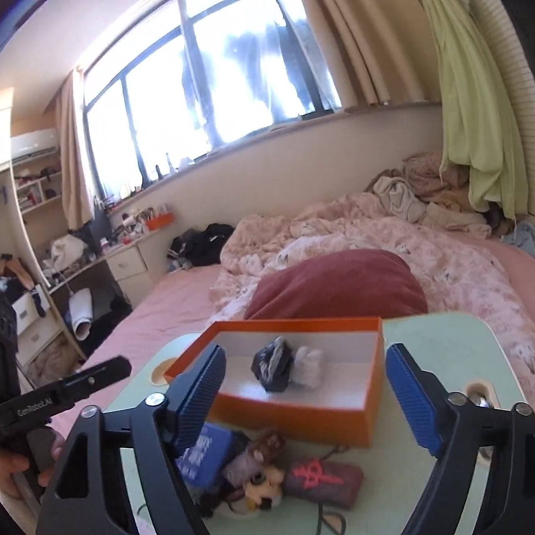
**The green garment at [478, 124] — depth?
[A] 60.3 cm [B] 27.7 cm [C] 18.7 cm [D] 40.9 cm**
A

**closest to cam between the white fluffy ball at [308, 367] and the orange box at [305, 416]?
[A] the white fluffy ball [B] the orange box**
B

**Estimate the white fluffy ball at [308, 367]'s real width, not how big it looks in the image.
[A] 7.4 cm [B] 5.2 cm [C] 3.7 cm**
C

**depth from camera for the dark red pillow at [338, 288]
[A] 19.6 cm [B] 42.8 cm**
B

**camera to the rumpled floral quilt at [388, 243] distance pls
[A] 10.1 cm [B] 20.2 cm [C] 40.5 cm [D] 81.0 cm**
D

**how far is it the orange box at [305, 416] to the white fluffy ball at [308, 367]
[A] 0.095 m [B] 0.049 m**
A

